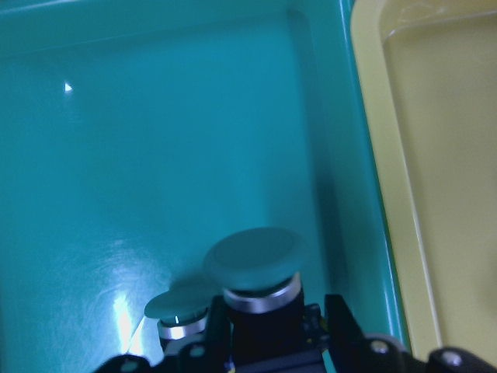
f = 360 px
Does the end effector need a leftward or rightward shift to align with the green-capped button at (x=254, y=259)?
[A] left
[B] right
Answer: A
